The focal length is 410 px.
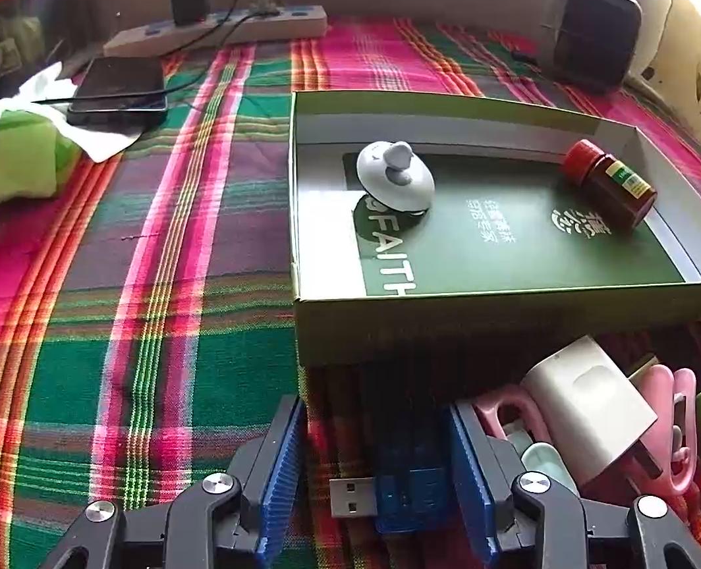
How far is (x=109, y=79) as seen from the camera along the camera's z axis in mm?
257

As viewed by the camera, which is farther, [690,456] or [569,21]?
[569,21]

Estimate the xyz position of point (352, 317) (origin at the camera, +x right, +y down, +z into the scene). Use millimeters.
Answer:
(1, 9, 115)

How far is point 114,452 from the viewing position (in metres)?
0.113

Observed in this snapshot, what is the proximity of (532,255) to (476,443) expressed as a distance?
11.6cm

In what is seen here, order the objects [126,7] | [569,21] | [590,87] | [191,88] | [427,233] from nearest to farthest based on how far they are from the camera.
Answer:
[427,233], [191,88], [569,21], [590,87], [126,7]

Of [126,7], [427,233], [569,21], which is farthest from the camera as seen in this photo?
[126,7]

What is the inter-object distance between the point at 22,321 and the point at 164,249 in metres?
0.079

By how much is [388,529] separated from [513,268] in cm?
12.3

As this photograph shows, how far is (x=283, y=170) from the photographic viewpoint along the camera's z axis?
0.693 feet

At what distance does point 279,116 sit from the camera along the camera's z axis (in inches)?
9.83

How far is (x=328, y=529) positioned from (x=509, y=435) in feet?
0.198

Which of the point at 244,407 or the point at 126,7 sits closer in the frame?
the point at 244,407

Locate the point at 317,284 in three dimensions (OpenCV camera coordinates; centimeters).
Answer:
(-1.3, 0.0, 15.7)

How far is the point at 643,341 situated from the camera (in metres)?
0.151

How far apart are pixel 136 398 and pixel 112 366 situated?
0.060ft

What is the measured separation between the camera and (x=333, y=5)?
47.6 centimetres

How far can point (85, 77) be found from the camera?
25.0 centimetres

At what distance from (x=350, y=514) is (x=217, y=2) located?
616 mm

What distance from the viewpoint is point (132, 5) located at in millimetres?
435

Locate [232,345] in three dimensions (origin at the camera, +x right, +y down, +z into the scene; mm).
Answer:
(-43, 22, 142)

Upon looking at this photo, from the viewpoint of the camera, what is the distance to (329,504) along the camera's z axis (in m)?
0.108

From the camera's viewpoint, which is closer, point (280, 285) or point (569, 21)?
point (280, 285)
